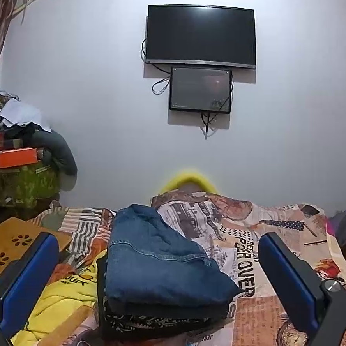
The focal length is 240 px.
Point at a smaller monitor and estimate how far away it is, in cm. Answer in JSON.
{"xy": [201, 89], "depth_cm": 144.1}
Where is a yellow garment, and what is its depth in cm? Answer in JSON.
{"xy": [64, 301], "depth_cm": 42.0}
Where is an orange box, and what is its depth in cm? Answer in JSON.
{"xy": [16, 158], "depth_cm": 127.0}
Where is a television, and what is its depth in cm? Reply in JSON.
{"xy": [201, 37], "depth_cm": 137.4}
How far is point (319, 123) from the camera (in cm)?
142.6
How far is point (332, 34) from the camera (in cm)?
125.5
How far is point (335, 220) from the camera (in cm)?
133.0
